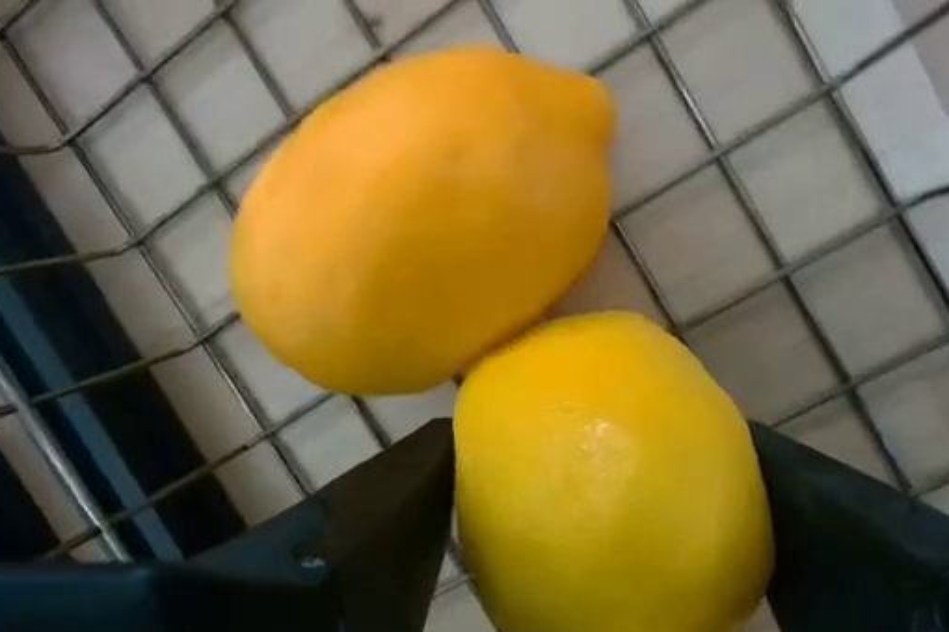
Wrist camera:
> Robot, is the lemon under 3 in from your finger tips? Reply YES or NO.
YES
